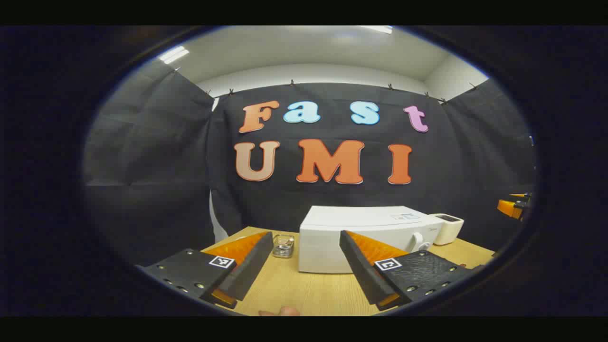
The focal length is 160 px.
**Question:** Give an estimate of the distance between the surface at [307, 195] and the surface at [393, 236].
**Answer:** approx 567 mm

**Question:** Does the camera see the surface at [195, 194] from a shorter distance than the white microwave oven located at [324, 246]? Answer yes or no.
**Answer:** no

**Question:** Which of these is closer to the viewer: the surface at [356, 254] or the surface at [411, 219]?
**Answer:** The surface at [356, 254], I think.

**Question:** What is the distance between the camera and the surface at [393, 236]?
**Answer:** Roughly 315 mm from the viewpoint.

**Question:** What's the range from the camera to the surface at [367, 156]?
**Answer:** Depth: 808 mm.

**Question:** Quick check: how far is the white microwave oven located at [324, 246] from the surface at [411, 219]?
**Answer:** Straight line: 275 mm.

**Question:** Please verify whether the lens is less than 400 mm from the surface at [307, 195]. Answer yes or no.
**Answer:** no

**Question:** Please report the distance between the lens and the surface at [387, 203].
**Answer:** Somewhere near 759 mm.

